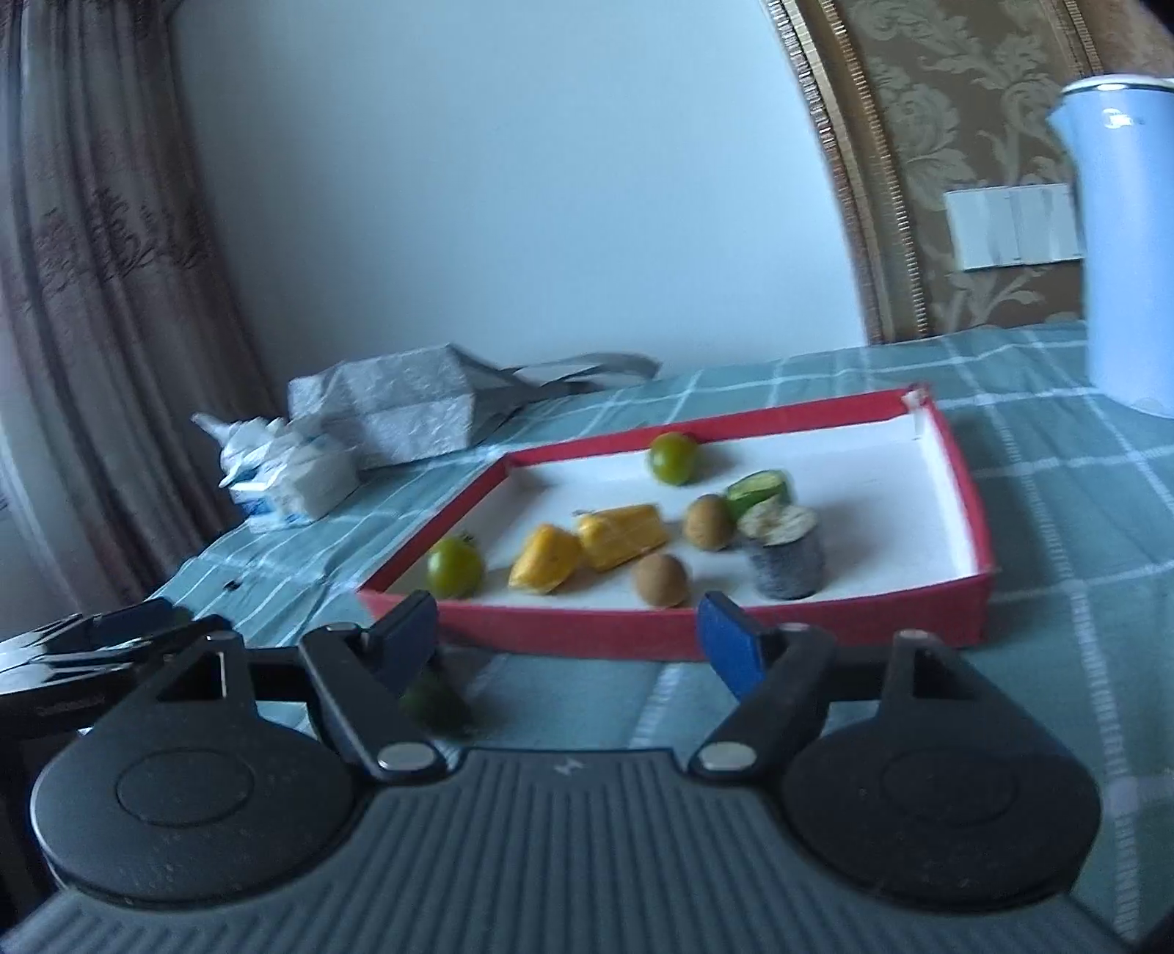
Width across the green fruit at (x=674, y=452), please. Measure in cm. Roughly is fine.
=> 3 cm.
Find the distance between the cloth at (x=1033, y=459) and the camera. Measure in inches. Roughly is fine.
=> 9 in.
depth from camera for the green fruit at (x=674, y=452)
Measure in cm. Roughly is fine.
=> 35 cm.
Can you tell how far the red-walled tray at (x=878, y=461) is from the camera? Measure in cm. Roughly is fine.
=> 29 cm.
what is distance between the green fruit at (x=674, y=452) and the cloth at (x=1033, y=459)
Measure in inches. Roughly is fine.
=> 9 in.
